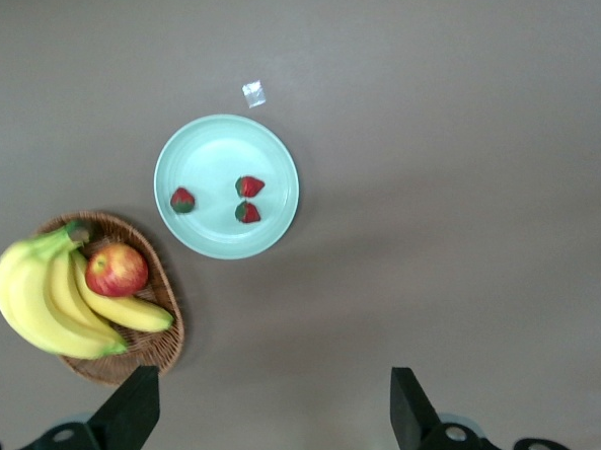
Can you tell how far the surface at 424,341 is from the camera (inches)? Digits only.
24.4
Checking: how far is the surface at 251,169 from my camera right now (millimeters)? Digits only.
551
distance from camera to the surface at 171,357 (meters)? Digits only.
0.597
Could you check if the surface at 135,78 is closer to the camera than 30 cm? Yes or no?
no
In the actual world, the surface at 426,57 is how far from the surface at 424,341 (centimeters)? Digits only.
42.0
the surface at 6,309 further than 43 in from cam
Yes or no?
no
